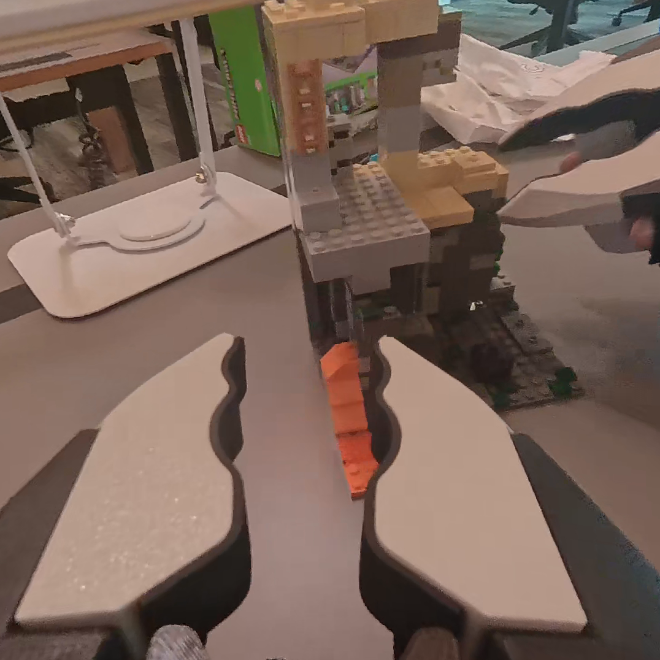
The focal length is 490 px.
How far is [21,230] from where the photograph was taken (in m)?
0.469

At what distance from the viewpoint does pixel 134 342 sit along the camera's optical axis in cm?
31.9

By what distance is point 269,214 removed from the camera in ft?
1.461

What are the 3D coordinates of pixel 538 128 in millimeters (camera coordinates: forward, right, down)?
(267, 104, -99)

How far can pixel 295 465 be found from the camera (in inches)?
9.14

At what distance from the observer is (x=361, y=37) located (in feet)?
0.595

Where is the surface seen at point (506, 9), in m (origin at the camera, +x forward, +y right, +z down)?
(4.874, 1.566, -2.844)

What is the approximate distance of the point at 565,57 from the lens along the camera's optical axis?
0.850 m

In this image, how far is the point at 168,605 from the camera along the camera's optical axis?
60 millimetres

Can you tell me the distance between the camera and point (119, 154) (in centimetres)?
253.2

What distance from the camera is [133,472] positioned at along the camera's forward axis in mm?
79
